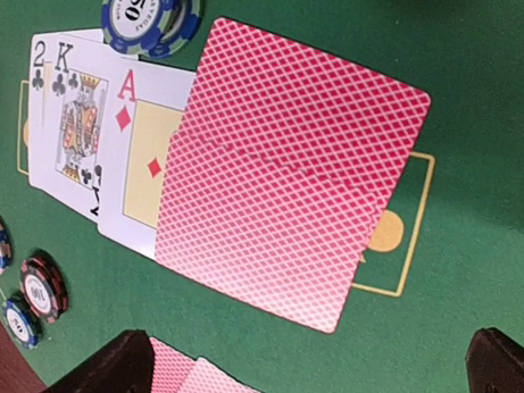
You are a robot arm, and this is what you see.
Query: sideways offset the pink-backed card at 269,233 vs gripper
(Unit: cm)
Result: left 1.5 centimetres
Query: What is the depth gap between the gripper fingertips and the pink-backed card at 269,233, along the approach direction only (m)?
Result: 0.062 metres
